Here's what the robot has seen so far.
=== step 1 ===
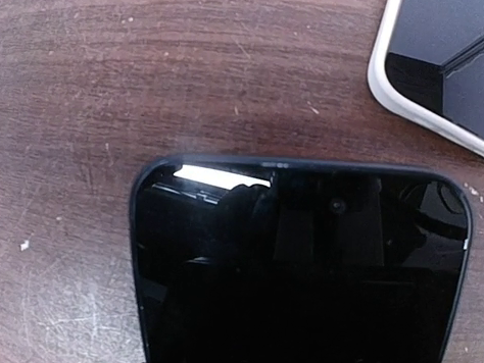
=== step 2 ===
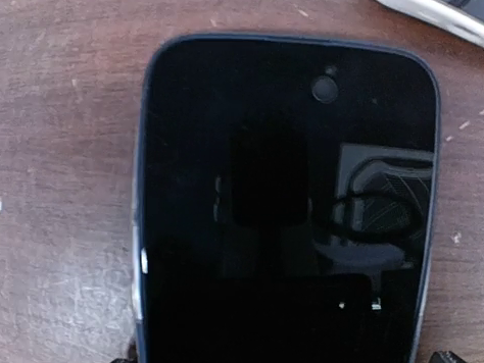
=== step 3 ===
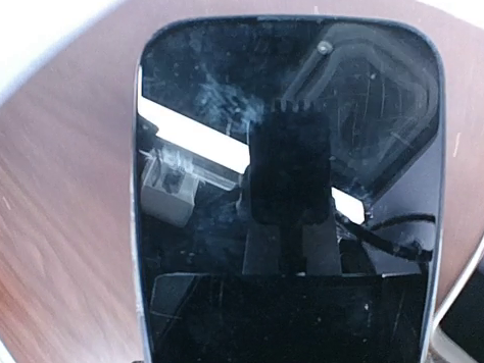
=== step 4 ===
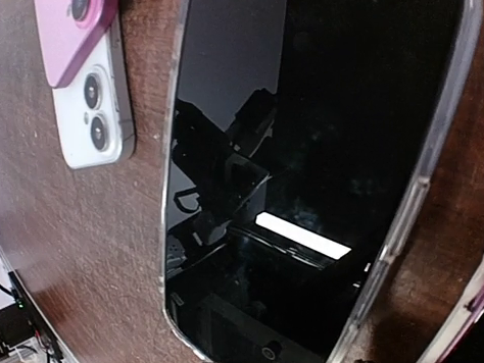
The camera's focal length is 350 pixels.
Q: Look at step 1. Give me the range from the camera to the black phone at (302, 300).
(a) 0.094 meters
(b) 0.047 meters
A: a
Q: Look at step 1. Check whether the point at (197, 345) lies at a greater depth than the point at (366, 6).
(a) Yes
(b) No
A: b
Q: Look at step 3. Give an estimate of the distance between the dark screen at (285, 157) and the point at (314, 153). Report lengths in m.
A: 0.006 meters.
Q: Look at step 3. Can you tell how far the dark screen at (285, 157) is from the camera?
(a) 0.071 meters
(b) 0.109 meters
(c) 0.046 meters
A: a
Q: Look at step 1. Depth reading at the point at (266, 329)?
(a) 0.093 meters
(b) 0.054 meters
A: a
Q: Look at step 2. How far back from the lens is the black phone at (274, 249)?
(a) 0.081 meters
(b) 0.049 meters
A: a
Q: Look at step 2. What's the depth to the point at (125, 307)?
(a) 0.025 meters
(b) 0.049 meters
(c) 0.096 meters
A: c
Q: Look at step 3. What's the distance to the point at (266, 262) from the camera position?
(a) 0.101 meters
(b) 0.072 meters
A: b
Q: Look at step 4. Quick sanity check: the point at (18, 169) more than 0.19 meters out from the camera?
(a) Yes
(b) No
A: a
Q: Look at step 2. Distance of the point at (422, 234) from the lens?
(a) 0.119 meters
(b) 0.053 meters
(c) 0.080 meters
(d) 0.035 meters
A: c
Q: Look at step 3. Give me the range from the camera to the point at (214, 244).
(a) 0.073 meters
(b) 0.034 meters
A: a
